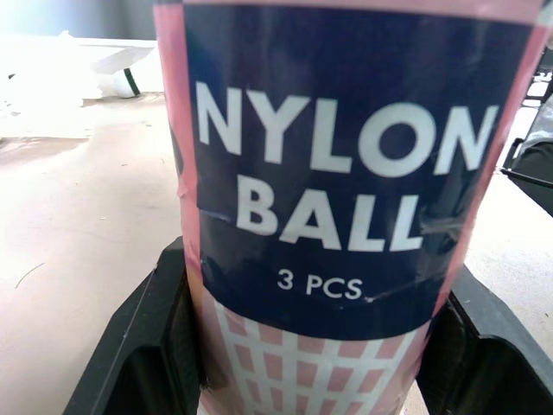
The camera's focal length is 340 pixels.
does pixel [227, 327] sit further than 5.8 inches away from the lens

no

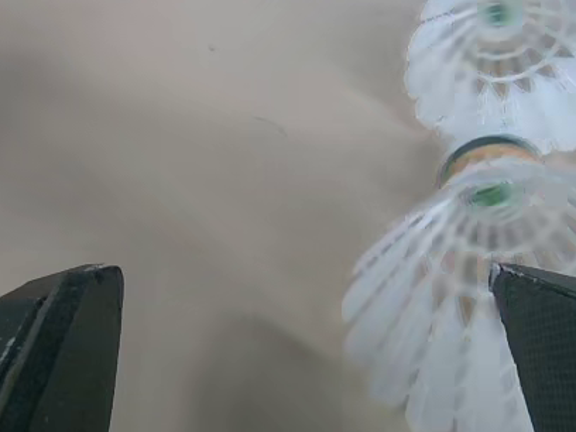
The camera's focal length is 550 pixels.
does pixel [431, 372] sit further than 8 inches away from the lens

no

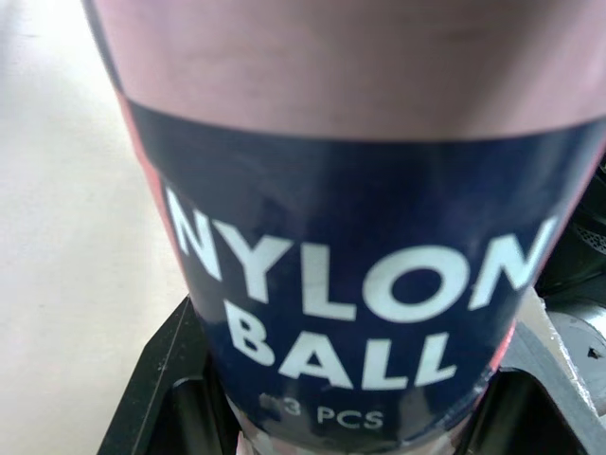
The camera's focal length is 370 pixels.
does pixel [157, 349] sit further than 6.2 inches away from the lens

no

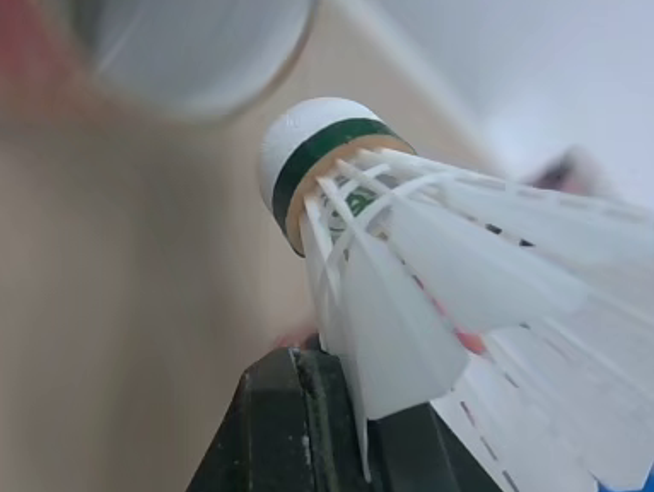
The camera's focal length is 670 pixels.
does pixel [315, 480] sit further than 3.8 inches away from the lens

no

